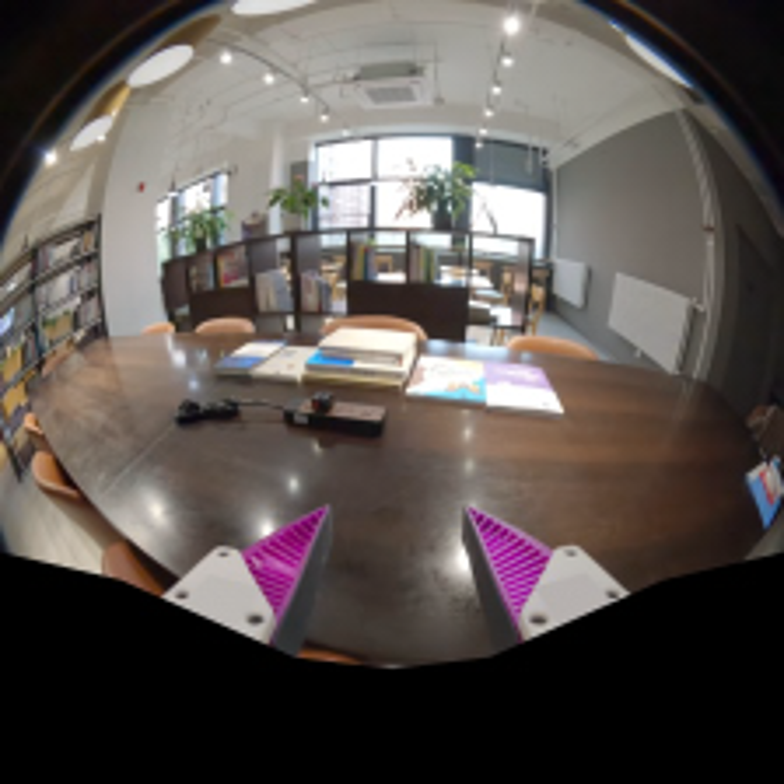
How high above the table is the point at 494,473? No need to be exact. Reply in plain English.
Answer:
Its height is 0 mm.
